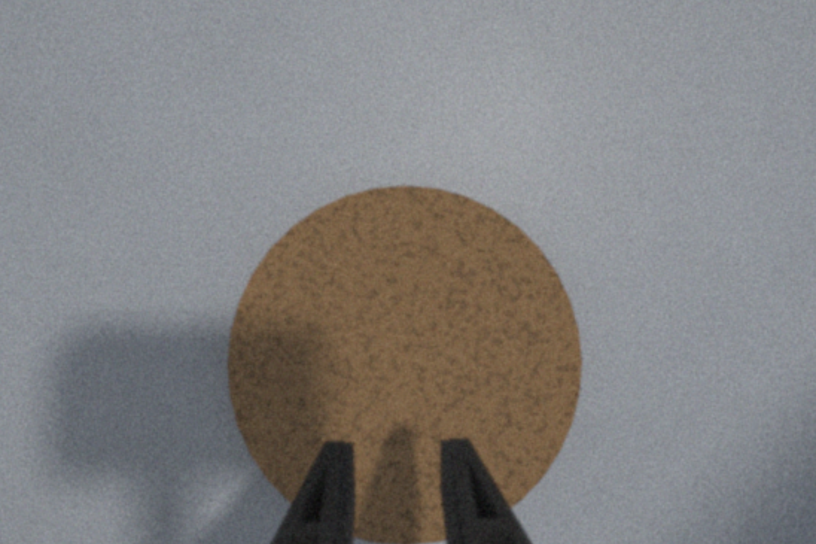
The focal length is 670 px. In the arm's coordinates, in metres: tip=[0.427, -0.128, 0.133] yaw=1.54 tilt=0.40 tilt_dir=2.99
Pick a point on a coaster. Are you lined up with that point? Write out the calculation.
Coaster: pixel (404, 353)
Spot straight below the gripper: (388, 420)
Error right in the picture ≈ 0.004 m
Error up in the picture ≈ 0.017 m
Picture right, in the arm's axes = (cos(yaw), sin(yaw)) = (cos(1.54), sin(1.54)) = (0.031, 1.000)
Picture up, in the arm's axes = (-sin(yaw), cos(yaw)) = (-1.000, 0.031)
Move = error right · picture right + error up · picture up = 0.004 · (0.031, 1.000) + 0.017 · (-1.000, 0.031) = (-0.017, 0.005) m
Goal = tip + move = (0.427, -0.128) + (-0.017, 0.005) = (0.410, -0.123) m
Length of the move = √((-0.017)² + 0.005²) = 0.018 m
Lined up (within 0.02 m)? 0.018 < 0.02, so yes
